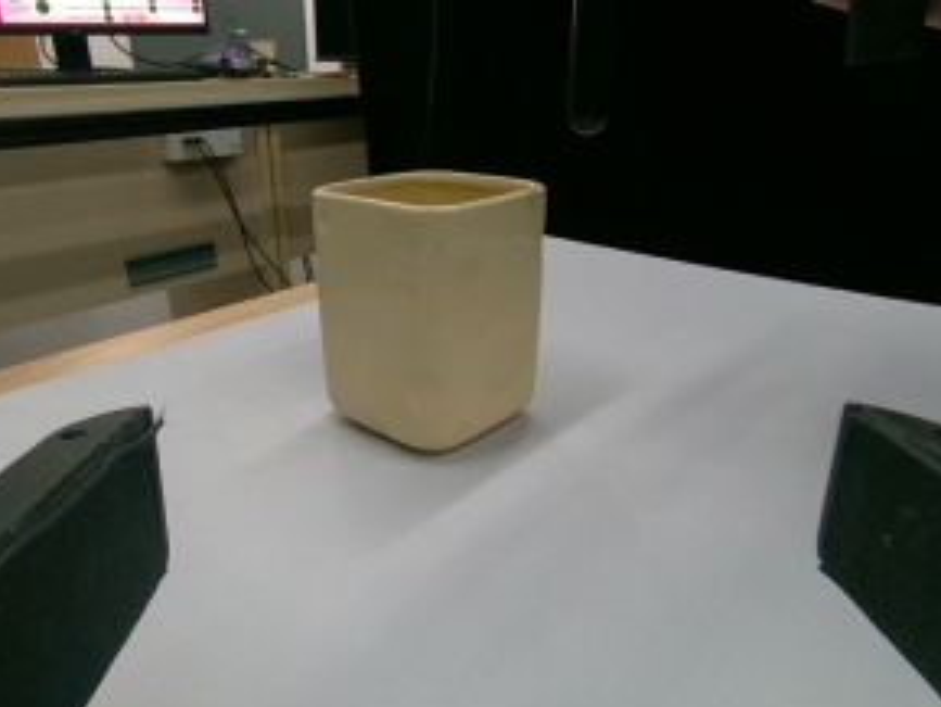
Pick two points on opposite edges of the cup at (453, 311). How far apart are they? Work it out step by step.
Real size ≈ 9.7 cm
Edges: (320, 311), (538, 311)
Apparent size = 538 - 320 = 218 px
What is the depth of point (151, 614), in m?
0.227
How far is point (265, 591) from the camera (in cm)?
23.6
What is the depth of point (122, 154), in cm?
136.2
